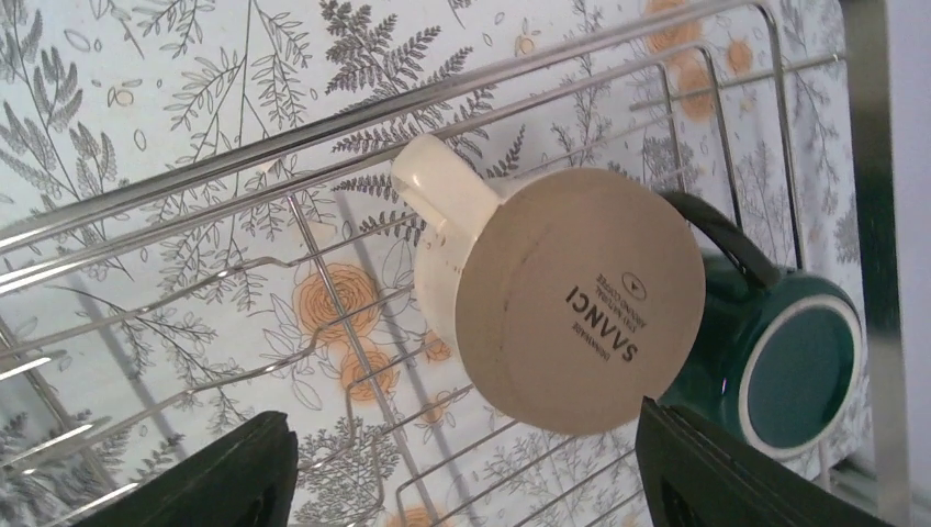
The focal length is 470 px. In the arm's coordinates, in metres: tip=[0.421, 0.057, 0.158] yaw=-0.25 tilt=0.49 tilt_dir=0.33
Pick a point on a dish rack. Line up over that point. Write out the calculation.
Dish rack: at (56, 222)
Spot straight below the gripper: (357, 287)
Gap right in the image ≈ -0.115 m
Gap up in the image ≈ 0.037 m
Image right, in the arm's axes = (cos(yaw), sin(yaw)) = (cos(-0.25), sin(-0.25)) = (0.969, -0.247)
Image up, in the arm's axes = (-sin(yaw), cos(yaw)) = (0.247, 0.969)
Move = gap right × image right + gap up × image up = -0.115 × (0.969, -0.247) + 0.037 × (0.247, 0.969) = (-0.102, 0.064) m
Target = tip + move = (0.421, 0.057) + (-0.102, 0.064) = (0.319, 0.121) m
Length of the move = √((-0.102)² + 0.064²) = 0.120 m
Lined up to begin with (within 0.02 m)? 0.120 ≥ 0.02, so no
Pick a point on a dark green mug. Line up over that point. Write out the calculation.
Dark green mug: at (767, 378)
Spot straight below the gripper: (357, 287)
Gap right in the image ≈ 0.135 m
Gap up in the image ≈ -0.025 m
Image right, in the arm's axes = (cos(yaw), sin(yaw)) = (cos(-0.25), sin(-0.25)) = (0.969, -0.247)
Image up, in the arm's axes = (-sin(yaw), cos(yaw)) = (0.247, 0.969)
Move = gap right × image right + gap up × image up = 0.135 × (0.969, -0.247) + (-0.025) × (0.247, 0.969) = (0.125, -0.058) m
Target = tip + move = (0.421, 0.057) + (0.125, -0.058) = (0.546, -0.001) m
Length of the move = √(0.125² + (-0.058)²) = 0.138 m
Lined up to begin with (within 0.02 m)? 0.138 ≥ 0.02, so no
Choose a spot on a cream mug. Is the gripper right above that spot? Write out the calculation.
Cream mug: at (560, 271)
Spot straight below the gripper: (357, 287)
Gap right in the image ≈ 0.045 m
Gap up in the image ≈ 0.023 m
Image right, in the arm's axes = (cos(yaw), sin(yaw)) = (cos(-0.25), sin(-0.25)) = (0.969, -0.247)
Image up, in the arm's axes = (-sin(yaw), cos(yaw)) = (0.247, 0.969)
Move = gap right × image right + gap up × image up = 0.045 × (0.969, -0.247) + 0.023 × (0.247, 0.969) = (0.049, 0.011) m
Target = tip + move = (0.421, 0.057) + (0.049, 0.011) = (0.470, 0.068) m
Length of the move = √(0.049² + 0.011²) = 0.050 m
Lined up (within 0.02 m)? 0.050 ≥ 0.02, so no
